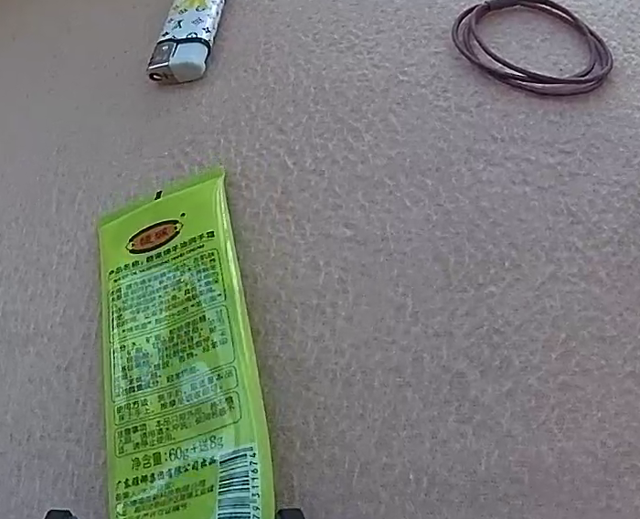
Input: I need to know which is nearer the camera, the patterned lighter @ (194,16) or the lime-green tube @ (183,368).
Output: the lime-green tube
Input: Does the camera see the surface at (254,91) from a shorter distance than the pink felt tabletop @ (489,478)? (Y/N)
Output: N
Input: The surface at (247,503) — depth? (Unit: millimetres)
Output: about 109 millimetres
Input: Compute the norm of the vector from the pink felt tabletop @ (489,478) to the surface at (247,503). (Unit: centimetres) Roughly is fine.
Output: about 6 centimetres
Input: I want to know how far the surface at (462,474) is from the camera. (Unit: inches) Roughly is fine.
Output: about 5 inches
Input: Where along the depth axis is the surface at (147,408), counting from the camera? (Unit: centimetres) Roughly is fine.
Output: about 13 centimetres
